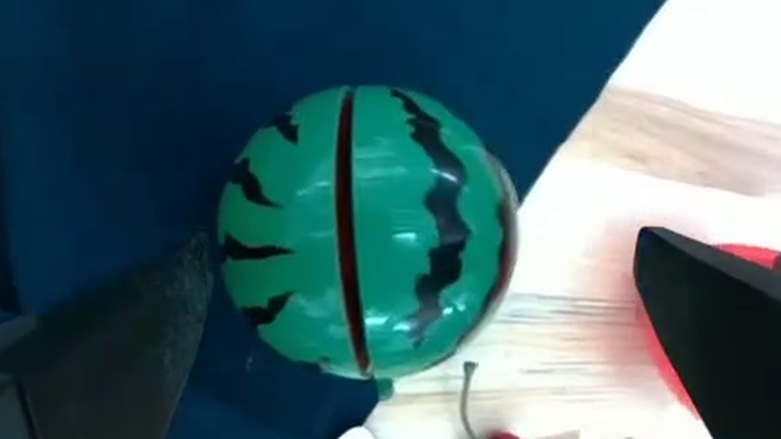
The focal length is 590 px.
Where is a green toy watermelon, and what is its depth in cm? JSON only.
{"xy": [368, 213], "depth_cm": 10.0}
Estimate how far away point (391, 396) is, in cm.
17.3
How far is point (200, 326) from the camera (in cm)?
10.1
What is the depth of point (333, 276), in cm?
10.1
